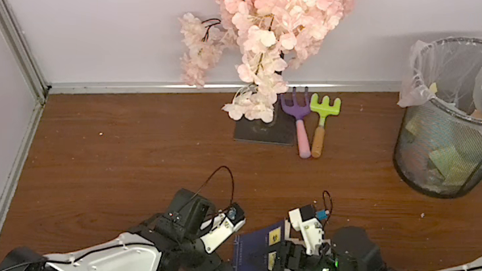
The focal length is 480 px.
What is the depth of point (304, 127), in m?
1.136
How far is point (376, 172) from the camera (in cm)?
106.7
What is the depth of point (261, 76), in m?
0.767
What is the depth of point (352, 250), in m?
0.693
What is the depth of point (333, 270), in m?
0.761
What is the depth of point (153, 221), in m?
0.749
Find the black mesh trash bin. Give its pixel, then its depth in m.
(466, 102), 1.033 m
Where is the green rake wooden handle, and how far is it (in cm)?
(323, 108), 118.4 cm
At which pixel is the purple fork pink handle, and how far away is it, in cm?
(296, 110), 118.4 cm
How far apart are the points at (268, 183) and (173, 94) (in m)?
0.382
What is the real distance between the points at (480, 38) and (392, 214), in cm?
39.8
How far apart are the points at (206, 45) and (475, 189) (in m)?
0.658
